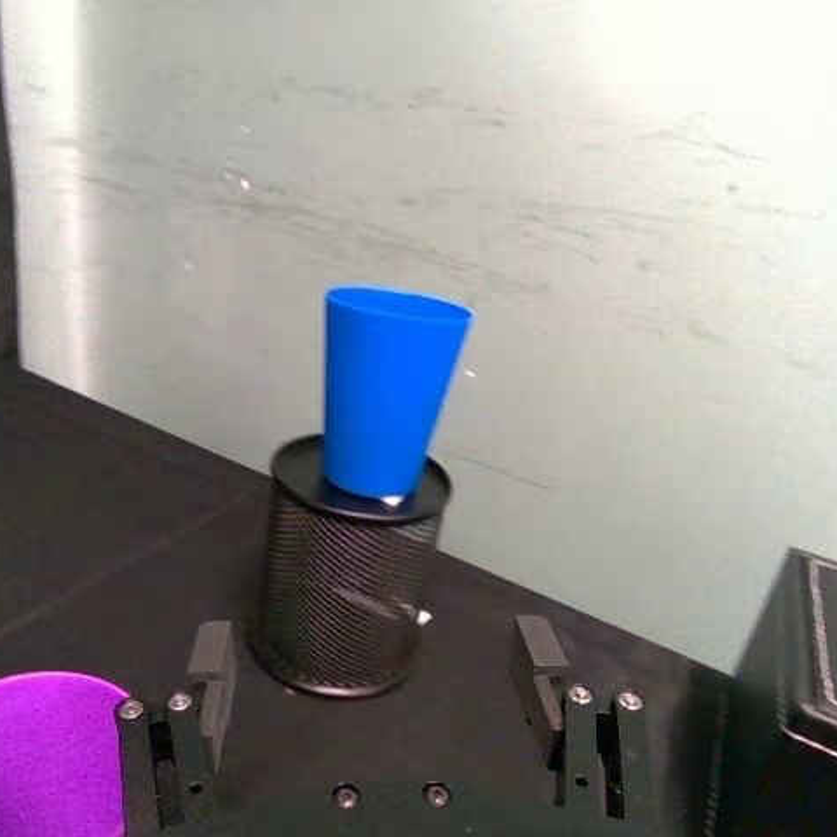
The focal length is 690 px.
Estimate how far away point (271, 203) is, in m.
0.79
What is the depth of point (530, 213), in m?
0.62
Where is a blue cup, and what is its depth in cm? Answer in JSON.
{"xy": [393, 391], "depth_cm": 27.4}
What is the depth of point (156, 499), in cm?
46.4
